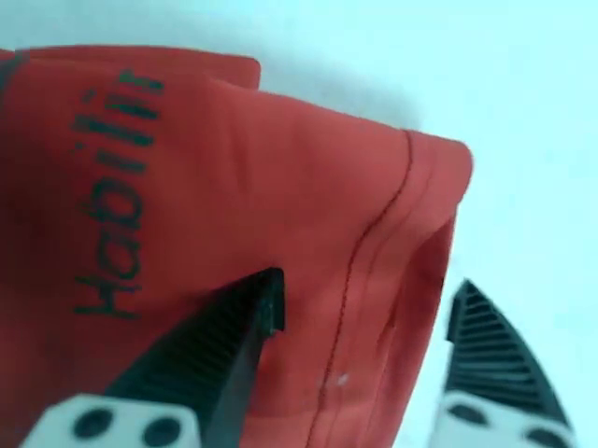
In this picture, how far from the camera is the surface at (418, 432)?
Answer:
About 0.162 m.
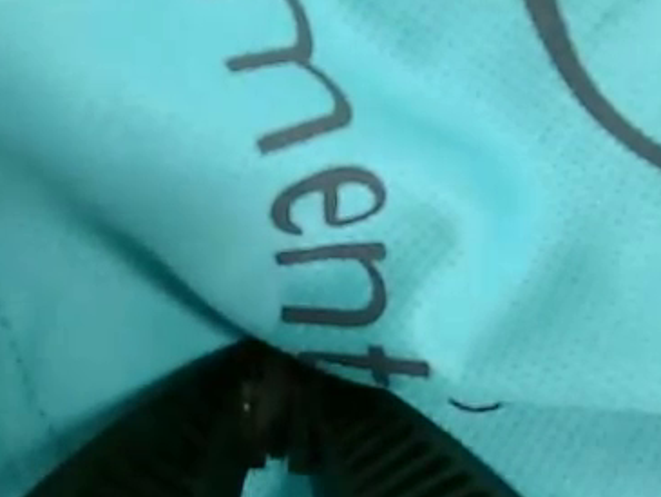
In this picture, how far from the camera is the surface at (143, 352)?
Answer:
About 0.117 m.
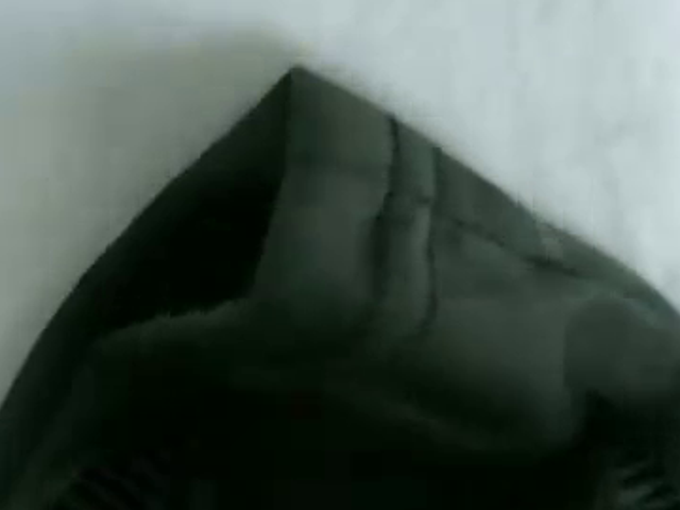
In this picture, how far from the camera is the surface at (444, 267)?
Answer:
About 0.110 m.
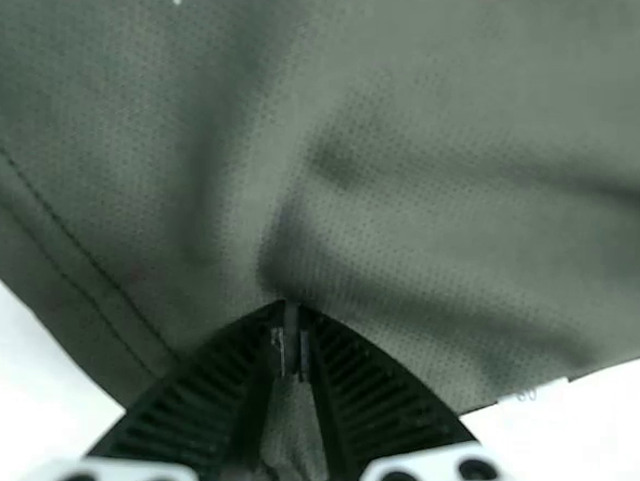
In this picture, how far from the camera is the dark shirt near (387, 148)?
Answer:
About 0.110 m.
